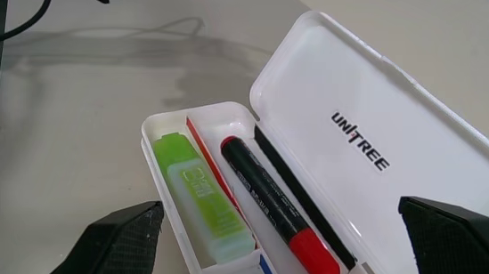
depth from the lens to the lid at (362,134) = 22.0 cm
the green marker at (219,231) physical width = 2.9 cm
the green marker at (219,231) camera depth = 20.2 cm
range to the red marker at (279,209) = 22.7 cm
